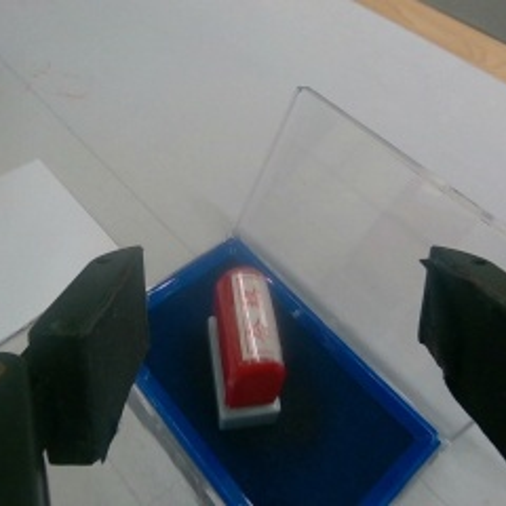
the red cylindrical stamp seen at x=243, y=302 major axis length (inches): 1.9
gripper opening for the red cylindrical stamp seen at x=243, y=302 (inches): 0.8
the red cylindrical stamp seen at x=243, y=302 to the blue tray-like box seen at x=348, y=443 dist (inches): 3.0
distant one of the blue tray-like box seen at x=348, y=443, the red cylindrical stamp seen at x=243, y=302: blue tray-like box
